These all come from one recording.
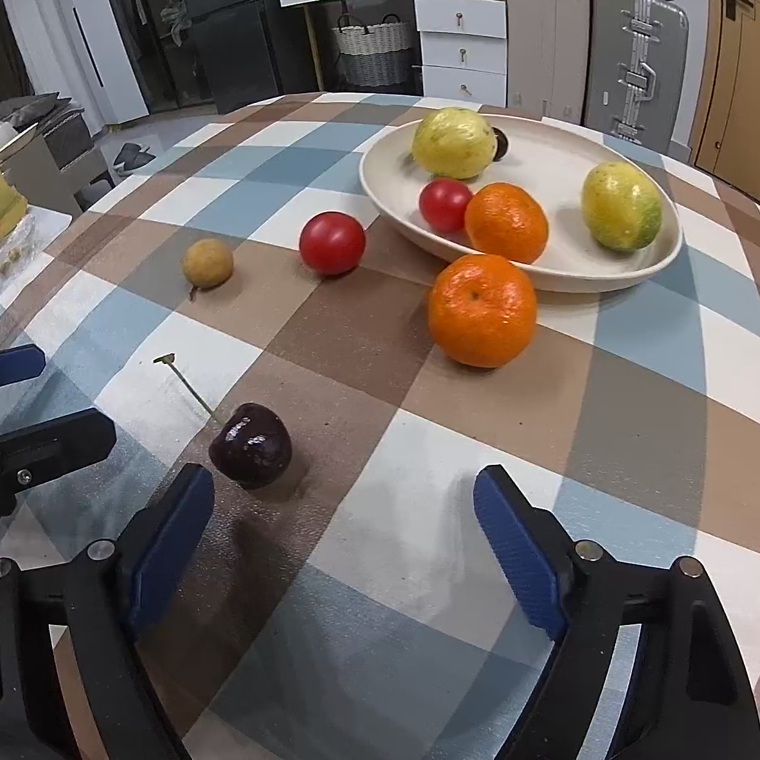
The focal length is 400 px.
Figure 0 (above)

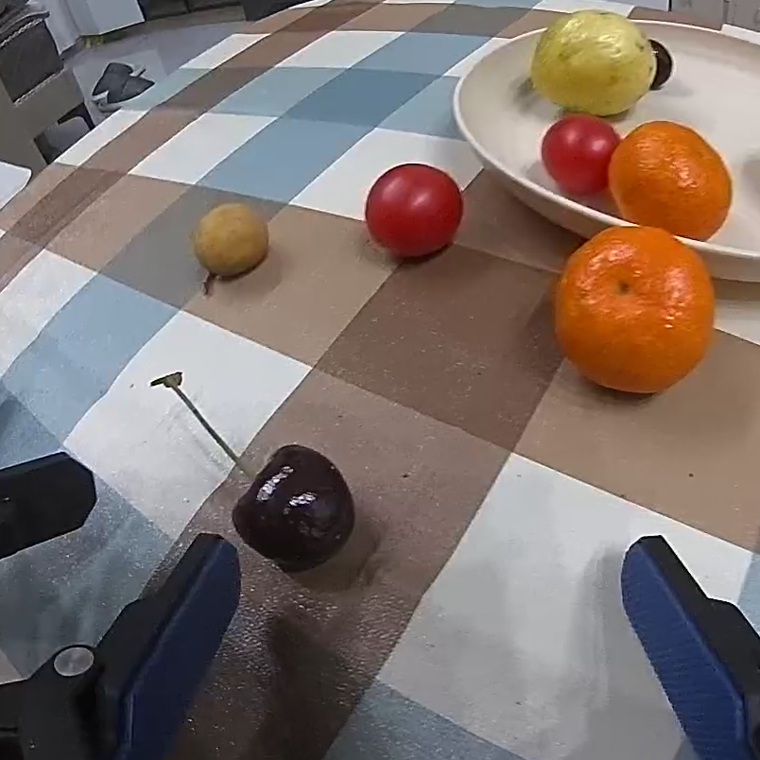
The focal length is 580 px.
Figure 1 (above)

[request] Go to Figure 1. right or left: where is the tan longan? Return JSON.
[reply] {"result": "left"}
